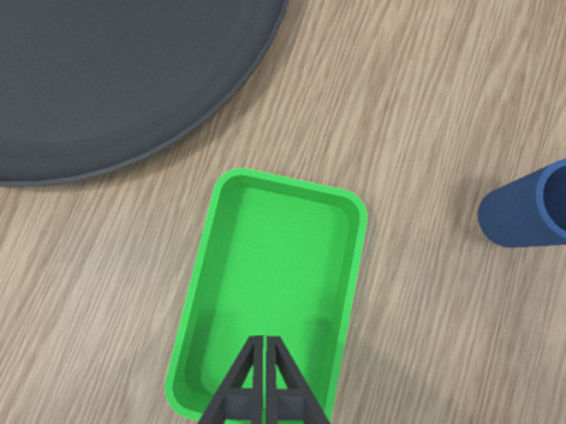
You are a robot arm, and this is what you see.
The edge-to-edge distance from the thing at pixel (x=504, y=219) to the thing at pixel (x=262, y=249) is 5.6 cm.
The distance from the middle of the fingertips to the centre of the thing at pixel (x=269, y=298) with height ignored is 1.2 cm.
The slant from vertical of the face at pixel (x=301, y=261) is 90 degrees.
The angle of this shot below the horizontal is 81 degrees.
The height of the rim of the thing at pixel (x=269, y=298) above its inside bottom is 2.4 cm.
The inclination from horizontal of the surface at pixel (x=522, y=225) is 88 degrees.
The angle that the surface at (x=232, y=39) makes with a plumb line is 75 degrees.
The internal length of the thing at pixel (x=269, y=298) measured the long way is 9.3 cm.
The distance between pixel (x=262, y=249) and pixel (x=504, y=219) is 10.2 cm.
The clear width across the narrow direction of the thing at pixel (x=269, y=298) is 5.8 cm.
